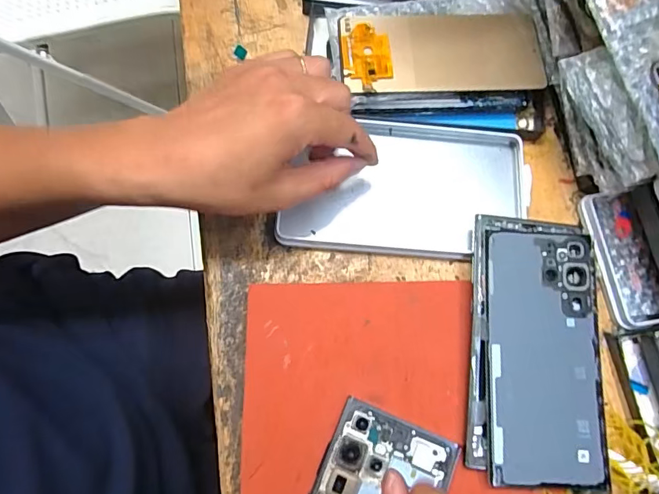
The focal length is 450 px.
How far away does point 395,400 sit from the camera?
0.296 m

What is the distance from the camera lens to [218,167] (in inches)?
9.79

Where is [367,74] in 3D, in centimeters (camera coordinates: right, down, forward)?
(2.8, -13.0, 33.5)

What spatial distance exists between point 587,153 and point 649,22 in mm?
88

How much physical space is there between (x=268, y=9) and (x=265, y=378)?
0.300 metres

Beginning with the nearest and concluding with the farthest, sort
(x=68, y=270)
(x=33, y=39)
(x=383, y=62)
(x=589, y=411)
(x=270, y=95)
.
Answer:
(x=270, y=95) < (x=589, y=411) < (x=383, y=62) < (x=68, y=270) < (x=33, y=39)

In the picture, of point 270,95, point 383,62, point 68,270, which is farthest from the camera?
point 68,270

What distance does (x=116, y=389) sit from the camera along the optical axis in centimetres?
37.3

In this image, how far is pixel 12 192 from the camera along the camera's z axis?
0.270 meters

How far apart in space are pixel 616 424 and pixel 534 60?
0.880ft

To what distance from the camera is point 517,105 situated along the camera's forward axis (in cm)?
34.6

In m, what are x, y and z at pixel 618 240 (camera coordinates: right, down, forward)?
(0.206, -0.005, 0.313)

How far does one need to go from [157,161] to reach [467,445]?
25.2 centimetres

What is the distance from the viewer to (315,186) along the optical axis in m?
0.280

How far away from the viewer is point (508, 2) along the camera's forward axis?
0.358m

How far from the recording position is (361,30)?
0.346m

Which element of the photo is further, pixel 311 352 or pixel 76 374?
pixel 76 374

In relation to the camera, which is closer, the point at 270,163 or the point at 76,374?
the point at 270,163

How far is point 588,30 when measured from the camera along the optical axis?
30.8 cm

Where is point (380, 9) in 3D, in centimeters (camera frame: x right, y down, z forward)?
(4.1, -19.2, 35.8)

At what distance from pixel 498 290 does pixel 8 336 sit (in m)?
0.370

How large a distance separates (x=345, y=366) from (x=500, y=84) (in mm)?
238

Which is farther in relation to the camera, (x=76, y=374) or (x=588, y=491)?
(x=76, y=374)
